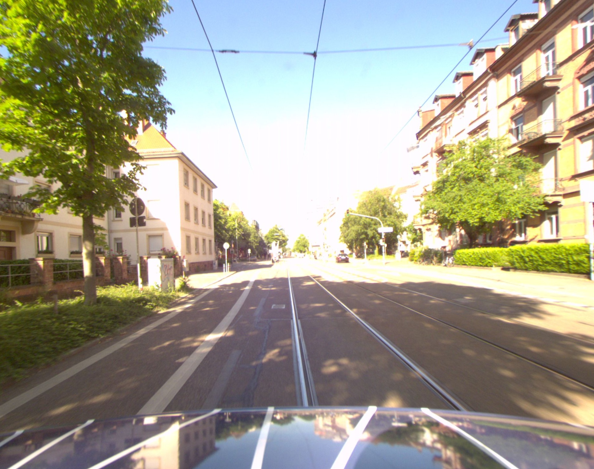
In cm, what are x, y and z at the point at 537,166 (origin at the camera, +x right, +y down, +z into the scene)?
(1620, -454, 2251)

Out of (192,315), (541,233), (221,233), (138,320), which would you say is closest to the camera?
(138,320)

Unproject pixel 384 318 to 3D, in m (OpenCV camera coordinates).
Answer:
(2.19, 2.17, 7.78)

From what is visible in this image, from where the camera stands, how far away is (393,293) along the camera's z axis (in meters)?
12.5

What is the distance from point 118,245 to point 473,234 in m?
28.1

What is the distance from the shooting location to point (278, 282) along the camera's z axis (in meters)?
18.4

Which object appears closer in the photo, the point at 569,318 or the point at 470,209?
the point at 569,318

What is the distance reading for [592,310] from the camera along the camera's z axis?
28.3 feet

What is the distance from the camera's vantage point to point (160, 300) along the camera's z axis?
9.86 meters

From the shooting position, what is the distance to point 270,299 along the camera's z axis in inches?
448

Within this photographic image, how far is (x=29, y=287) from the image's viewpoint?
9729 mm

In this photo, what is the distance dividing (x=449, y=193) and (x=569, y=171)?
6.27 meters

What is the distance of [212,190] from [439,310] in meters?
31.8

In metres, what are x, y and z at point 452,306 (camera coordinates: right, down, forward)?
(4.62, 2.20, 9.36)

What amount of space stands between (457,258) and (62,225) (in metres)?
27.4

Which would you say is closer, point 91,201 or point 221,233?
point 91,201

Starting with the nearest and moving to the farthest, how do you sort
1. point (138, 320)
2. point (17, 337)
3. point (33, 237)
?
point (17, 337)
point (138, 320)
point (33, 237)

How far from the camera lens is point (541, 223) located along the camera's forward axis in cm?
2206

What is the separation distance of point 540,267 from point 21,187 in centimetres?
2695

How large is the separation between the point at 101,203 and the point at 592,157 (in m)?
24.8

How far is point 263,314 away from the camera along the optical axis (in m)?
8.56

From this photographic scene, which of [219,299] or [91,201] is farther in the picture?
[219,299]

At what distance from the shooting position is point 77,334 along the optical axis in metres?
5.17
